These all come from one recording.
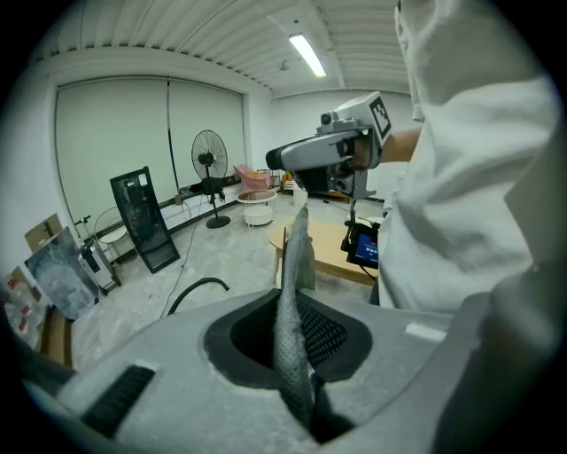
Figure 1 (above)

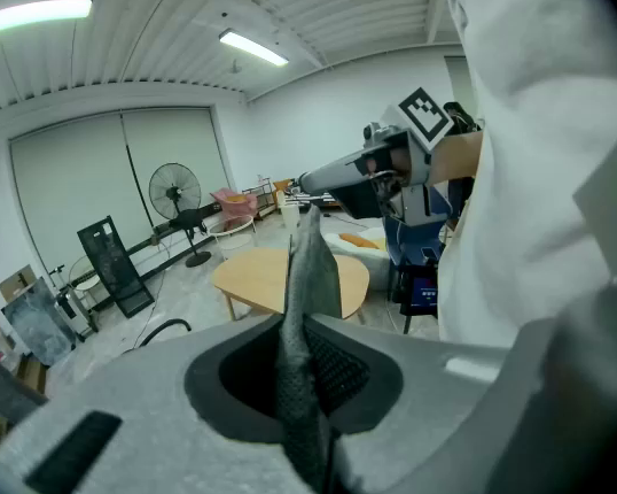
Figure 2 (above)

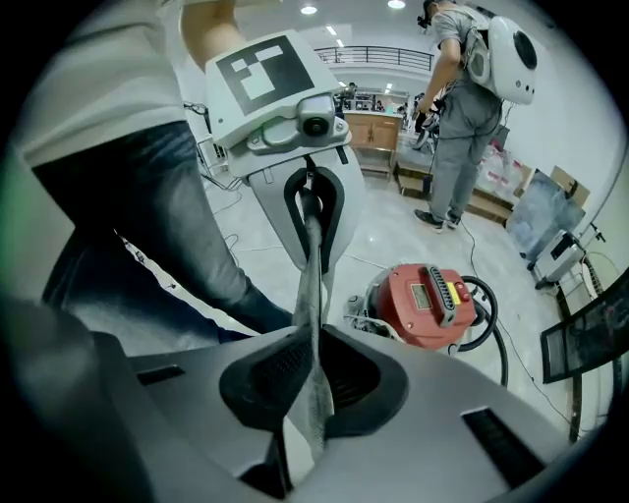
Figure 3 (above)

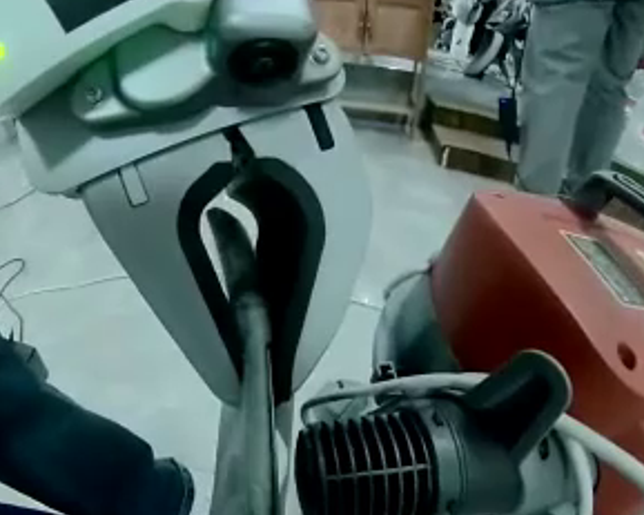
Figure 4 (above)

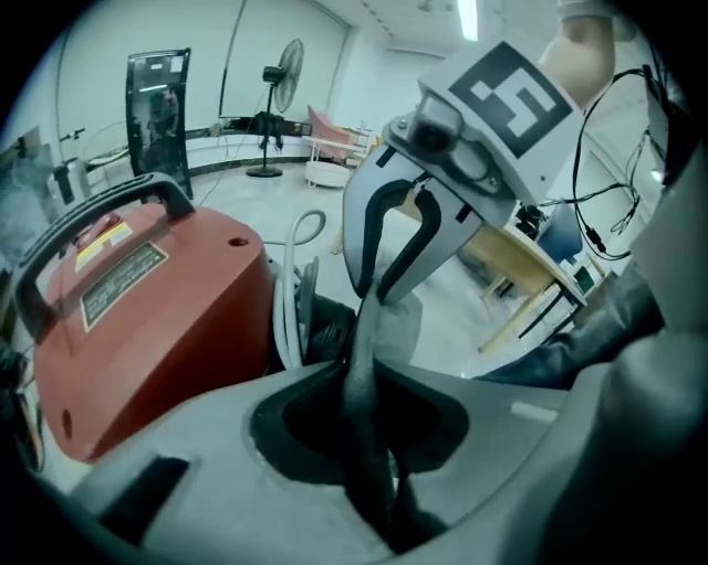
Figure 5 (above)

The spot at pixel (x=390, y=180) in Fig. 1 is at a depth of 2.60 m.
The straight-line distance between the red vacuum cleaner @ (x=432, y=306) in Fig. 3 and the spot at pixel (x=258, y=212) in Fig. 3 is 1.44 m.
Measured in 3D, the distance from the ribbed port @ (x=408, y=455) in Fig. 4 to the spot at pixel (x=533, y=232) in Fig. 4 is 0.13 m.
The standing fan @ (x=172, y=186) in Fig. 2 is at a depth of 1.84 m.
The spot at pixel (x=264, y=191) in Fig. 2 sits 3.94 m from the camera.
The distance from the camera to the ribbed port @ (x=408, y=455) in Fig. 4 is 0.12 m.
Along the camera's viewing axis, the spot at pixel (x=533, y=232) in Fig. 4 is 0.17 m out.
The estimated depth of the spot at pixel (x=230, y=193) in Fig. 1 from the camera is 2.81 m.
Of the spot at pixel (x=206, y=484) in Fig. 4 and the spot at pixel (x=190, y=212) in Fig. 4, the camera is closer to the spot at pixel (x=190, y=212) in Fig. 4.
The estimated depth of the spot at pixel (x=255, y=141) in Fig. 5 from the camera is 1.56 m.
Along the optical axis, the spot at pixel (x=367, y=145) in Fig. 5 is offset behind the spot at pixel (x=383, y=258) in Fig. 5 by 1.89 m.
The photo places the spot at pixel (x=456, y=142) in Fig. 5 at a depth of 0.08 m.
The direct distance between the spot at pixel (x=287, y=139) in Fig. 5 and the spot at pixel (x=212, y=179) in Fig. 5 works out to 1.32 m.
